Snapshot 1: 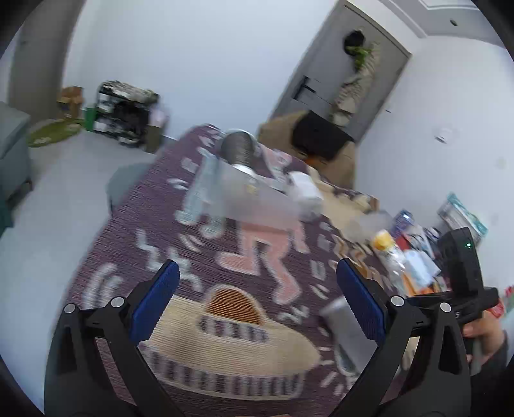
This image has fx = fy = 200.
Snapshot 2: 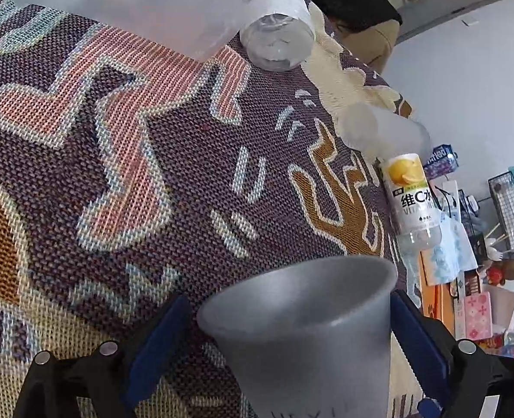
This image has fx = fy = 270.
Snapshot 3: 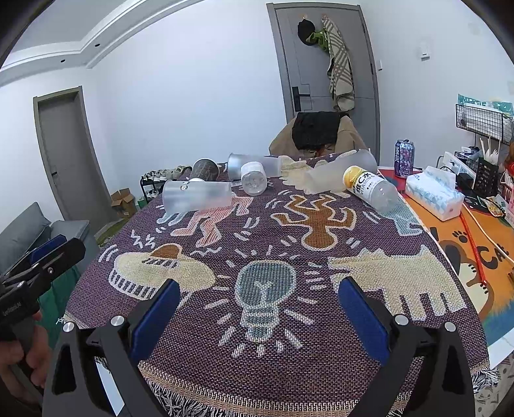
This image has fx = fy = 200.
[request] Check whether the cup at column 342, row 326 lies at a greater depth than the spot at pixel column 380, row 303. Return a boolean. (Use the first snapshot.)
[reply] True
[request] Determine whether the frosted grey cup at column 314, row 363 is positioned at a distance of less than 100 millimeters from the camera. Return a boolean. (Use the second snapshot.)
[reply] True
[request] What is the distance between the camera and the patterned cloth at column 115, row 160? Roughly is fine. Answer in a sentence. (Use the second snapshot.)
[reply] The distance between the camera and the patterned cloth at column 115, row 160 comes out to 119 millimeters.
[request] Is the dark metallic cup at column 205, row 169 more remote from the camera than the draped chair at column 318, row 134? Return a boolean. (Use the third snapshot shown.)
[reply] False
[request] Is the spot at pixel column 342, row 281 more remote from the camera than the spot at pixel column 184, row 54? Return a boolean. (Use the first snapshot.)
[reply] False
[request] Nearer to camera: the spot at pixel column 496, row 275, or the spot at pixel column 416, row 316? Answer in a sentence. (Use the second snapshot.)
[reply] Measured from the camera, the closer of the spot at pixel column 496, row 275 and the spot at pixel column 416, row 316 is the spot at pixel column 416, row 316.
